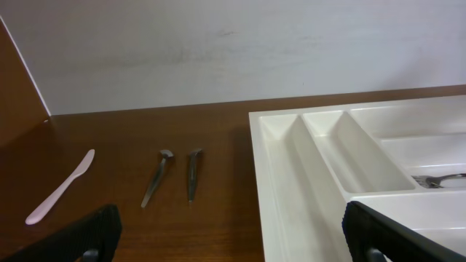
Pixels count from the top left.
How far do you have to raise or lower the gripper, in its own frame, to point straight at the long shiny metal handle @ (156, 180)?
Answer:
You'd move 16.0 centimetres down.
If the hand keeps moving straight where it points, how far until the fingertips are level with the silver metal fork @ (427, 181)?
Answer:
18.6 centimetres from the fingertips.
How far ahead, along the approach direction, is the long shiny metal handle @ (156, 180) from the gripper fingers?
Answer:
22.7 centimetres more.
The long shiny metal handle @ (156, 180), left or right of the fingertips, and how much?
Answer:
Looks like 12.2 centimetres to the left.
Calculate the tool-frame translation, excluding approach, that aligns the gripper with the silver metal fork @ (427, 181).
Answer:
Move the gripper 26.4 centimetres to the right and 12.9 centimetres down.
